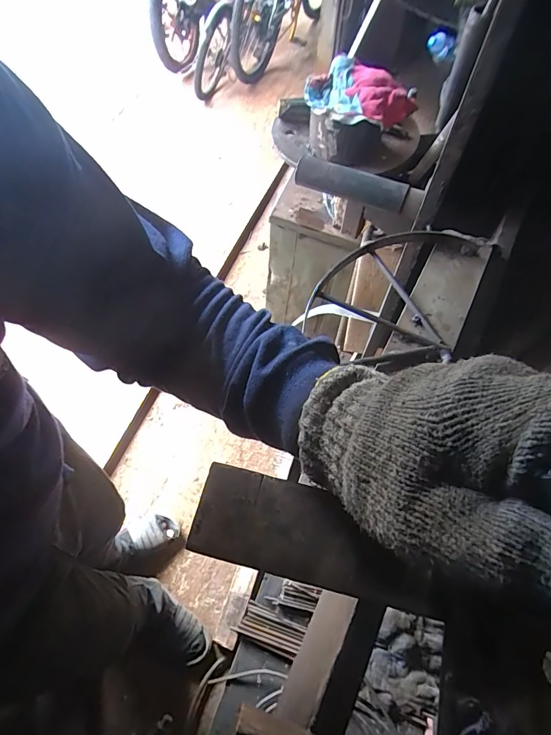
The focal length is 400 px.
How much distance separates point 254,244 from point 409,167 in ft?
3.35

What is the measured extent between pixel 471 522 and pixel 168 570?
1143 millimetres

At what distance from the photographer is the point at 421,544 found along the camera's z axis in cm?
14.1

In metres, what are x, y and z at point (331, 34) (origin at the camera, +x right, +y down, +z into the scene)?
(0.315, -1.884, 2.241)

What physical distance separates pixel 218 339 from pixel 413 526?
0.17 metres

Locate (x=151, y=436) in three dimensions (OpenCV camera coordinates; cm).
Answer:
(-40.5, 22.6, 129.6)

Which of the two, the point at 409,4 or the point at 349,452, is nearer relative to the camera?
the point at 349,452

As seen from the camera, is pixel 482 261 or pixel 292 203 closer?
pixel 482 261

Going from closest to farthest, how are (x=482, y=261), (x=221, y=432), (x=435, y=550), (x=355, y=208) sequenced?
(x=435, y=550) → (x=482, y=261) → (x=355, y=208) → (x=221, y=432)

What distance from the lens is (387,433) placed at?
158 mm

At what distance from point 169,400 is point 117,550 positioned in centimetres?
48.1

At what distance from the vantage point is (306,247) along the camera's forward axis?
3.516 ft

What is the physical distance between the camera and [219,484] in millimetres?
229

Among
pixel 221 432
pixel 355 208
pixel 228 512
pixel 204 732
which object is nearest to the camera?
pixel 228 512

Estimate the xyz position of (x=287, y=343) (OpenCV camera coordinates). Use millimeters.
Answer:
(8, -16, 254)

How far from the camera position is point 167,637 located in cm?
94.5

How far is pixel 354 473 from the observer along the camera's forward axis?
0.554 feet

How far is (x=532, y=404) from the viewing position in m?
0.13

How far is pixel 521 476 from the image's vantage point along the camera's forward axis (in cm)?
12.6

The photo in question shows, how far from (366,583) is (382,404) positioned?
102 mm

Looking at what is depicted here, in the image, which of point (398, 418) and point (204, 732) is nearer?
point (398, 418)

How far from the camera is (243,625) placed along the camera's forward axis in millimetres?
693

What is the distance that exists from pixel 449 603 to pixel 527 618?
0.03 metres
